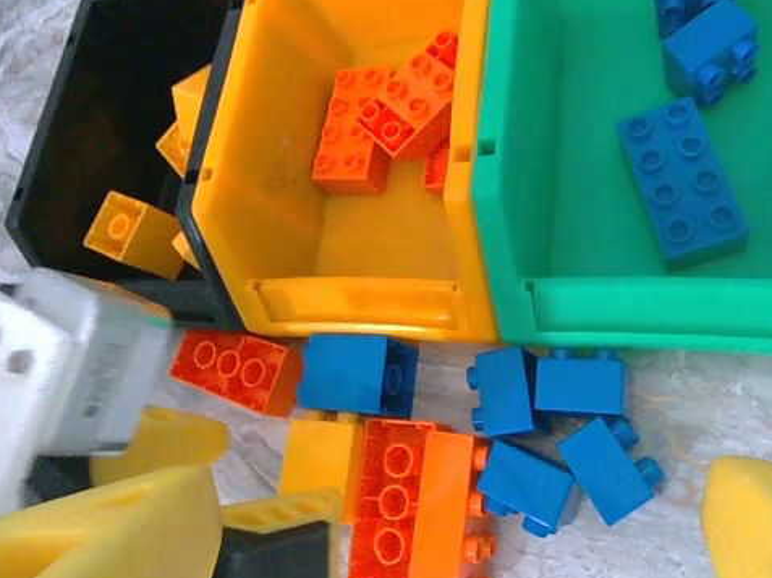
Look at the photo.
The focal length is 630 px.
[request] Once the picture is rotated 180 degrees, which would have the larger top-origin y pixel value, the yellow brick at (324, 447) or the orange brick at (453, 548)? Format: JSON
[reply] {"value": "the yellow brick"}
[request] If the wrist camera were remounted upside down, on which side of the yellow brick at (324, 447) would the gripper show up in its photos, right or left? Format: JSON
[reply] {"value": "left"}
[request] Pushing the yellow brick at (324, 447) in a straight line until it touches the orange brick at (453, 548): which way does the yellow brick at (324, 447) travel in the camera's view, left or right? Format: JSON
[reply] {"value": "right"}
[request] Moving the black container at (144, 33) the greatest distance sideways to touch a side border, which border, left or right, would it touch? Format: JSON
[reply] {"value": "right"}
